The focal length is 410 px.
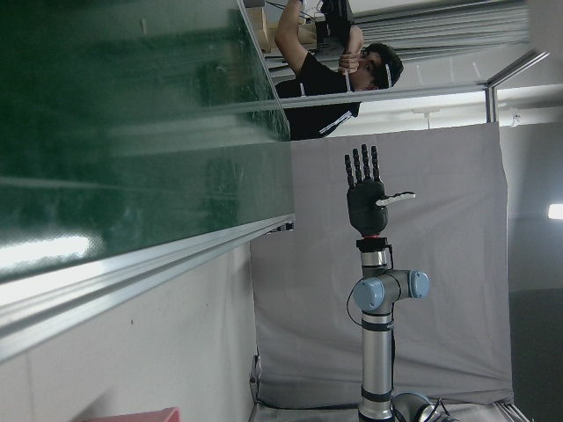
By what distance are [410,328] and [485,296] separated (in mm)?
288

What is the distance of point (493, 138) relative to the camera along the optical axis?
144.9 centimetres

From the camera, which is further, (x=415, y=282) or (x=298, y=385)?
(x=298, y=385)

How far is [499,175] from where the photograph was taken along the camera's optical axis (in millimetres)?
1449

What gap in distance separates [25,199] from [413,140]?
149.3 centimetres

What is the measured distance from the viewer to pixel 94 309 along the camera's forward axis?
0.136 metres

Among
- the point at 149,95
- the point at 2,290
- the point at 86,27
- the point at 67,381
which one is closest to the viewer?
the point at 2,290

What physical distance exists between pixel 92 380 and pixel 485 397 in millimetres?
1438

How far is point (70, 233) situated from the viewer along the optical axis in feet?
0.402

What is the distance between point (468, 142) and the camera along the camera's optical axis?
1.454 meters

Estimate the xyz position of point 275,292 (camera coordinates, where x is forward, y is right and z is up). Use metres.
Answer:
(1.522, -0.026, -0.307)

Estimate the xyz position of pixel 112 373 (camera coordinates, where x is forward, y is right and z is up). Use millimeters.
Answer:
(521, -219, -209)

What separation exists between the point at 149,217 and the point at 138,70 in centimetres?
6.4

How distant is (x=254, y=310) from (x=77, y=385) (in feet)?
3.645

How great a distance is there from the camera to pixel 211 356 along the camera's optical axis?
0.947 m

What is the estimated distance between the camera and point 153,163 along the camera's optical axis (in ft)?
0.613

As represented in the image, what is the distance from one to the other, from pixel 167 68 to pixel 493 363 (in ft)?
5.272

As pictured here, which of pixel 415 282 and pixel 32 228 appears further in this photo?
pixel 415 282

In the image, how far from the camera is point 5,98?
101mm

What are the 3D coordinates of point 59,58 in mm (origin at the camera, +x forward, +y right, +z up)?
(121, -67, 46)

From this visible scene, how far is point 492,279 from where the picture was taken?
4.759 ft

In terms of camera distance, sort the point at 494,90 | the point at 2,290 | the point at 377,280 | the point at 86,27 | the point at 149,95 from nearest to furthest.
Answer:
the point at 2,290, the point at 86,27, the point at 149,95, the point at 377,280, the point at 494,90

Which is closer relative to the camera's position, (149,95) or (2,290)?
(2,290)
